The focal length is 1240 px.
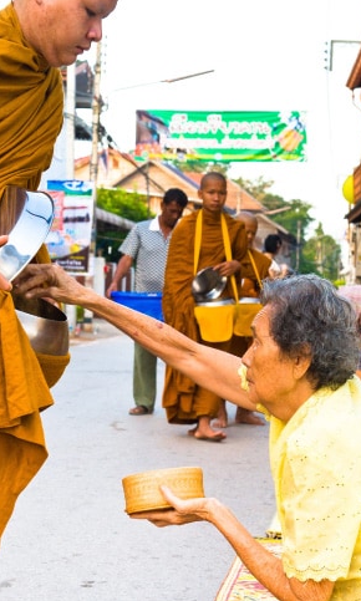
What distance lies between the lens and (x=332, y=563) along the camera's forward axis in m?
2.57

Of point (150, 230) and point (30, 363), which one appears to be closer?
point (30, 363)

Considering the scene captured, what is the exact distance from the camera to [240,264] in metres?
9.00

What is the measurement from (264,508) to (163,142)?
30669 mm

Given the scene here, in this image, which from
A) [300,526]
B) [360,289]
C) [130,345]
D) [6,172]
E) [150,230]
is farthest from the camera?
[130,345]

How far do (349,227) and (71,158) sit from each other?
109 feet

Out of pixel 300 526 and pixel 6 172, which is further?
pixel 6 172

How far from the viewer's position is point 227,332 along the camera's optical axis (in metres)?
8.84

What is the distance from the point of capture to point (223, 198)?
8.86 metres

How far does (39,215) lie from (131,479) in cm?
70

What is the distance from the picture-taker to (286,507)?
8.74 ft

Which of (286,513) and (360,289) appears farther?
(360,289)

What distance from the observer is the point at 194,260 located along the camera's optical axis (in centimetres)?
905

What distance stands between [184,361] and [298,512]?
0.79 meters

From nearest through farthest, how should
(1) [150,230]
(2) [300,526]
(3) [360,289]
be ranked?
(2) [300,526] → (3) [360,289] → (1) [150,230]

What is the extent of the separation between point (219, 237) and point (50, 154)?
19.3 feet

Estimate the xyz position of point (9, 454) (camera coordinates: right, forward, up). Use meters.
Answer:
(-0.42, 3.00, -0.38)

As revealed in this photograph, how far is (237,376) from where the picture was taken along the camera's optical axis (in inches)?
128

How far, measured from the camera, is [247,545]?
8.71 ft

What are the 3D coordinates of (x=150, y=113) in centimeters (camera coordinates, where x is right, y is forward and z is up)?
(-89, 3656, 542)

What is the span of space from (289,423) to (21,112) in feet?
3.45

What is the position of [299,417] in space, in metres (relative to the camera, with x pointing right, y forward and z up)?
(0.26, 2.71, -0.26)

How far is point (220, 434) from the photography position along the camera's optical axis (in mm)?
8846
